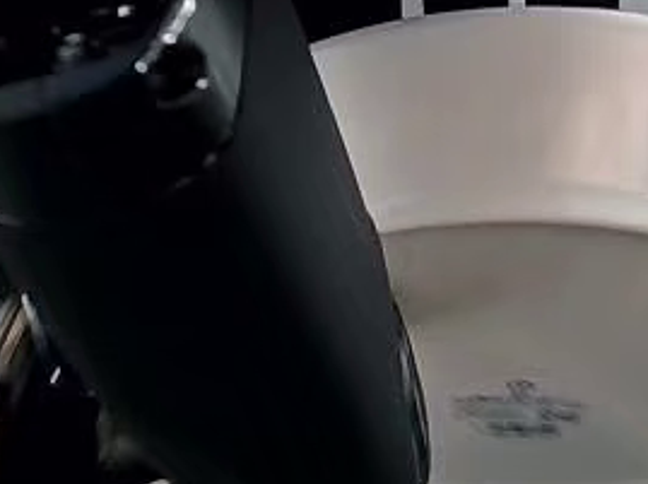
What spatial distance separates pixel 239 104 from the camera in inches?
2.24

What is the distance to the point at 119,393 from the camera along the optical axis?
7.3 cm

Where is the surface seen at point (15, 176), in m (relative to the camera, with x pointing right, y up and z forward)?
(-0.023, 0.005, 0.057)

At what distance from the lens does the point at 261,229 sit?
6.2cm

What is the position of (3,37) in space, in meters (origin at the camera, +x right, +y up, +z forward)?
(-0.024, 0.016, 0.056)

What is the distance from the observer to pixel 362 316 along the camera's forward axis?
75 mm

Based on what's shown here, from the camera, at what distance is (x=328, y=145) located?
68 millimetres

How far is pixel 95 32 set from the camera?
0.054m

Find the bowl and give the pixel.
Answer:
(627, 268)

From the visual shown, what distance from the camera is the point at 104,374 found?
71mm

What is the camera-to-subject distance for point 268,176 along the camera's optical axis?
0.061 metres
